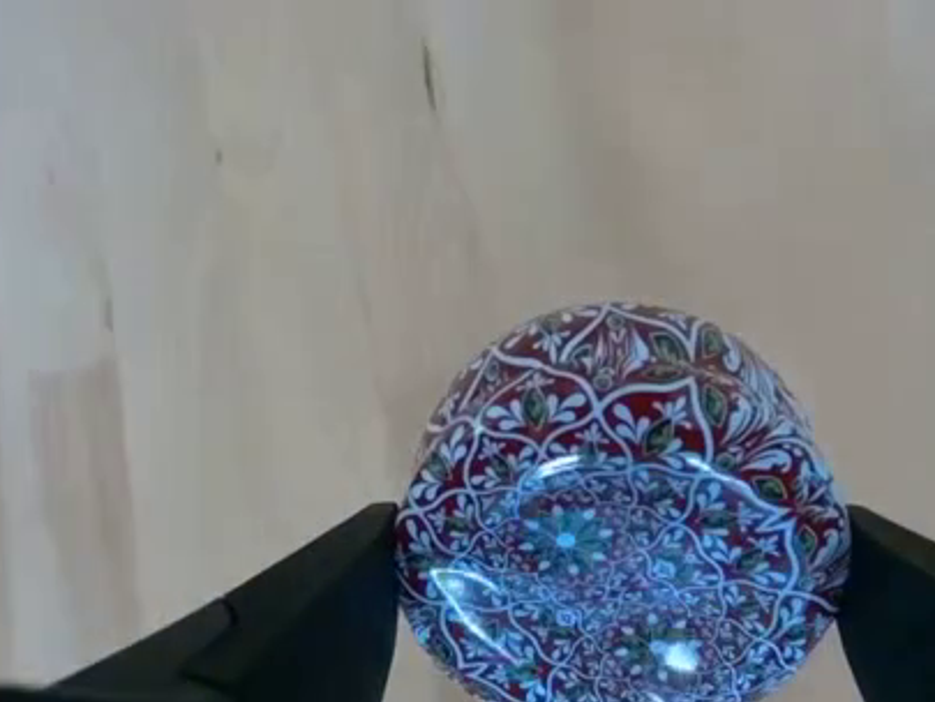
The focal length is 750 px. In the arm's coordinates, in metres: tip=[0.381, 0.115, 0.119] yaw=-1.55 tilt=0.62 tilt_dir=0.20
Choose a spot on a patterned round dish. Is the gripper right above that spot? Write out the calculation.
Patterned round dish: pixel (626, 523)
Where the gripper would land: (625, 538)
Error right in the picture: about 0.001 m
Error up in the picture: about 0.001 m
Picture right, in the arm's axes = (cos(yaw), sin(yaw)) = (cos(-1.55), sin(-1.55)) = (0.021, -1.000)
Picture up, in the arm's axes = (-sin(yaw), cos(yaw)) = (1.000, 0.021)
Move = error right * picture right + error up * picture up = 0.001 * (0.021, -1.000) + 0.001 * (1.000, 0.021) = (0.001, -0.001) m
Target = tip + move = (0.381, 0.115) + (0.001, -0.001) = (0.382, 0.114) m
Distance to move = sqrt(0.001^2 + (-0.001)^2) = 0.001 m
Lined up (within 0.02 m)? 0.001 < 0.02, so yes
